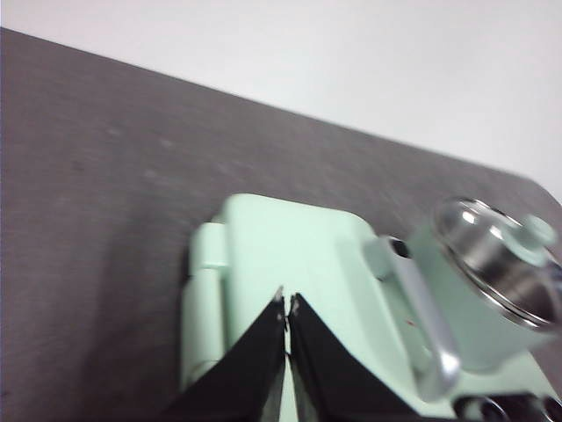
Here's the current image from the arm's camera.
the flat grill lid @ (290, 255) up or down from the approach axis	down
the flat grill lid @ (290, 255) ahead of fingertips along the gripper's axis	8.1 inches
